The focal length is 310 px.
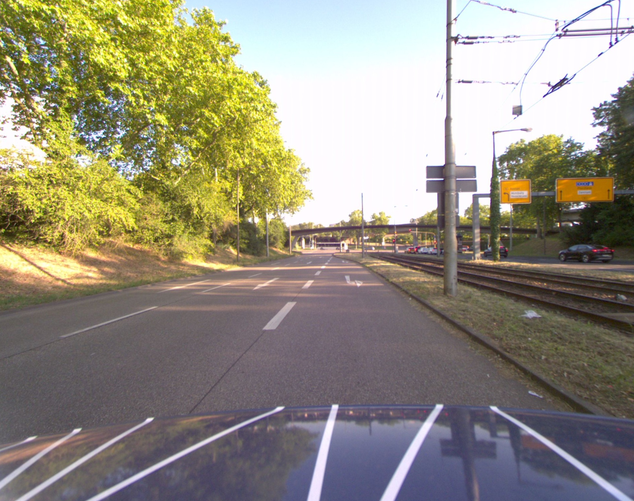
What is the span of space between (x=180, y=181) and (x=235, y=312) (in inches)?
848

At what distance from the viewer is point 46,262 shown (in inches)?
602

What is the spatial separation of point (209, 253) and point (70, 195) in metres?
13.3

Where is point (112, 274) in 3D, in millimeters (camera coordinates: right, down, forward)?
(-10612, 1254, 16782)

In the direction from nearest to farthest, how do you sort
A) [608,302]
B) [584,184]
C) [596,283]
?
[608,302] < [596,283] < [584,184]

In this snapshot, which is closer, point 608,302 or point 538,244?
point 608,302

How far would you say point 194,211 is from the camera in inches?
1000

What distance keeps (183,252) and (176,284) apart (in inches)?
350

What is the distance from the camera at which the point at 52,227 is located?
591 inches

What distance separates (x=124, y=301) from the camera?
11.3 metres

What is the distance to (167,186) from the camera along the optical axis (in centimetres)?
2715

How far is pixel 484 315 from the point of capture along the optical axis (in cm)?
609

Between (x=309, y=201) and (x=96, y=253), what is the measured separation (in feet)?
187

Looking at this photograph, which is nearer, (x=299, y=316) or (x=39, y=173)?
(x=299, y=316)

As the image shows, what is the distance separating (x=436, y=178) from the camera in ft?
26.8

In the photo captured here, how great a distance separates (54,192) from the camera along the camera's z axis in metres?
14.7

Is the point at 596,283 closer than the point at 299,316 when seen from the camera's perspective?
No

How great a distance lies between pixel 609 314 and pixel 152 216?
27.4 meters

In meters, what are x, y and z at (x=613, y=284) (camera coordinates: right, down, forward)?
(11.39, 1.31, 11.15)

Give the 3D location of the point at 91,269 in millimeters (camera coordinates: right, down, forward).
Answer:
(-11427, 976, 16439)

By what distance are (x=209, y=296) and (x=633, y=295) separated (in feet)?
47.2

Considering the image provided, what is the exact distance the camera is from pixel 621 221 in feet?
110

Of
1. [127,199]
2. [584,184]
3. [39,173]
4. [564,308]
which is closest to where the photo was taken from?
[564,308]
